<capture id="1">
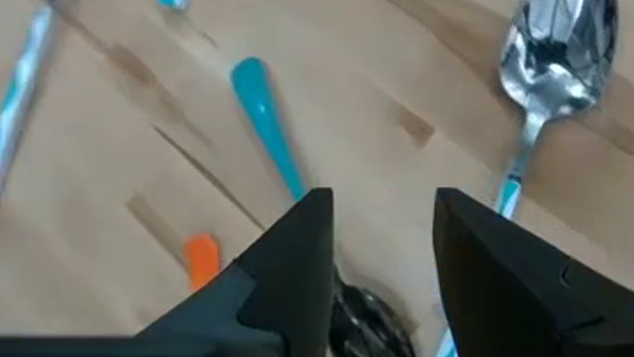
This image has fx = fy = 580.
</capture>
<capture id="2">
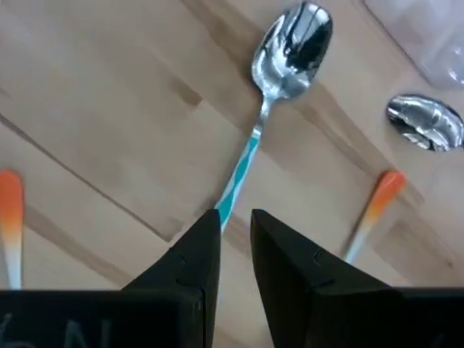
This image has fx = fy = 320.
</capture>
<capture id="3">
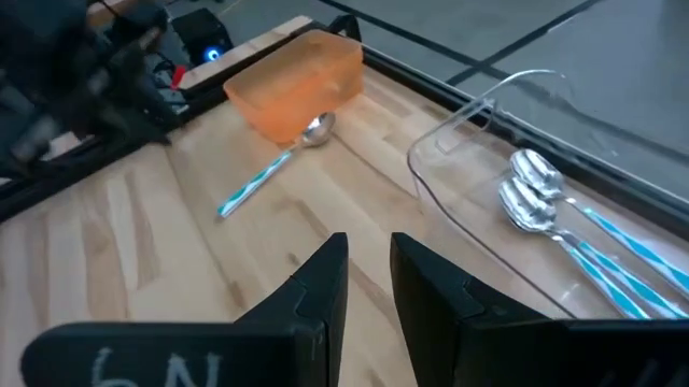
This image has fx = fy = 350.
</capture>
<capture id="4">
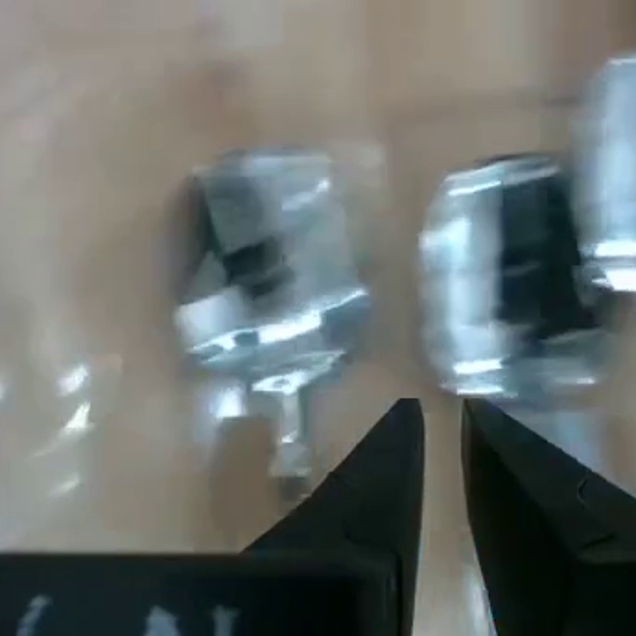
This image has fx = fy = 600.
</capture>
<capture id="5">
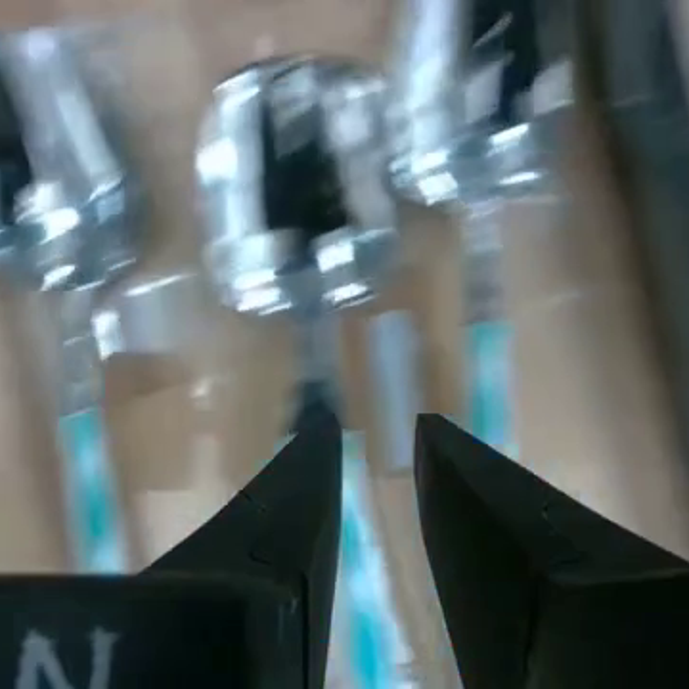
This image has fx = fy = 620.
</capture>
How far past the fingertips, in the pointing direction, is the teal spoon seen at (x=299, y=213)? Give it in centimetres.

Looks like 4.2 centimetres.

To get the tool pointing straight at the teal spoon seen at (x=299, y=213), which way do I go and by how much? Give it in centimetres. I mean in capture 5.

1.8 centimetres to the left and 3.4 centimetres up to line up with the teal spoon seen at (x=299, y=213).

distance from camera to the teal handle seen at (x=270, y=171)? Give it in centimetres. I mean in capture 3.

Roughly 46.2 centimetres.

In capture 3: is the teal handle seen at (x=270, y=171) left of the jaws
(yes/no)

Yes.

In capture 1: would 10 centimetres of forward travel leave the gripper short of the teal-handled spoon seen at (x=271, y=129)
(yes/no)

Yes.

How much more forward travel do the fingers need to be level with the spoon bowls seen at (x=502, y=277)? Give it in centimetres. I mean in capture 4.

I'd say 3.2 centimetres.

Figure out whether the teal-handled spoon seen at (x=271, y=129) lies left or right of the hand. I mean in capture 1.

It's left for the teal-handled spoon seen at (x=271, y=129).

